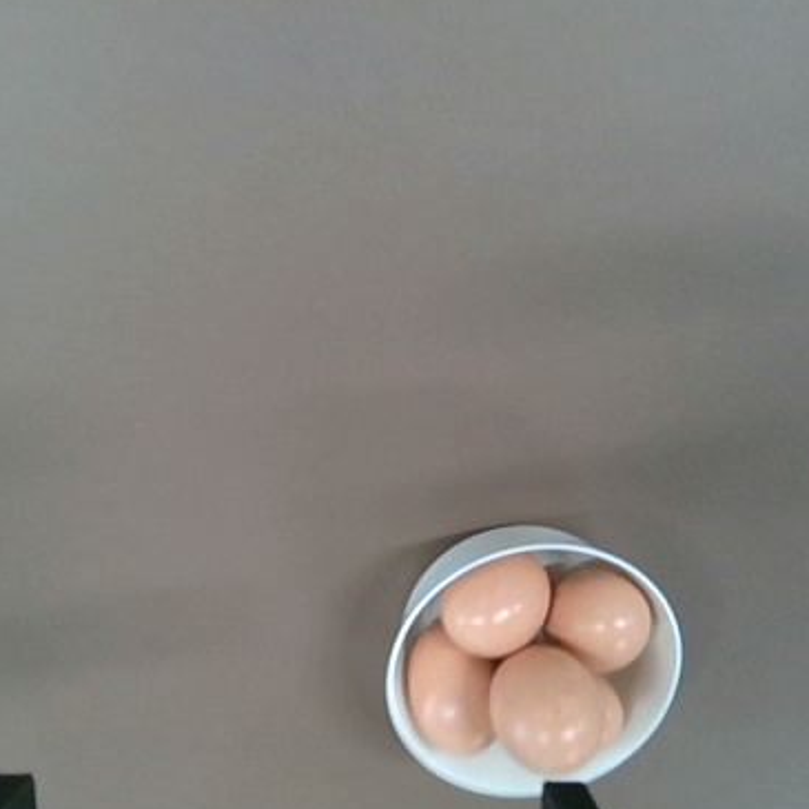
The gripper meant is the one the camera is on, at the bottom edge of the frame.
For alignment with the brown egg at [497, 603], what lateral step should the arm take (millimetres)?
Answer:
67 millimetres right
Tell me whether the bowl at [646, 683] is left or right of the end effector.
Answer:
right
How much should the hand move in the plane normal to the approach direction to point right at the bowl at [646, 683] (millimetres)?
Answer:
134 millimetres right and 44 millimetres down
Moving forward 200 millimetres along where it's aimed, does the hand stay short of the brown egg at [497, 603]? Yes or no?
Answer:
no
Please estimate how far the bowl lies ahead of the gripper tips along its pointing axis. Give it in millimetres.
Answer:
about 185 millimetres
